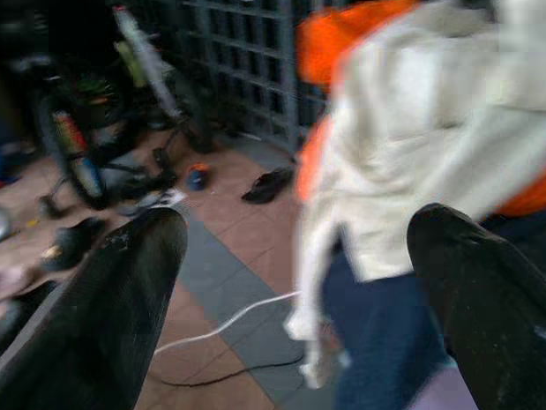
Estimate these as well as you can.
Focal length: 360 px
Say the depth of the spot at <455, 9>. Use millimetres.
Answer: Approx. 303 mm
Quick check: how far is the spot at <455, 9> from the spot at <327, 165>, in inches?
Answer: Approx. 7.0 in
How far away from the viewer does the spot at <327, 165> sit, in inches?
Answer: Approx. 11.2 in
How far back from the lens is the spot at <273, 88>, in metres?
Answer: Approx. 1.348 m
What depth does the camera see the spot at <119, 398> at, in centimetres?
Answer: Approx. 6.5 cm
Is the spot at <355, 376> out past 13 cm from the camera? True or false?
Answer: True
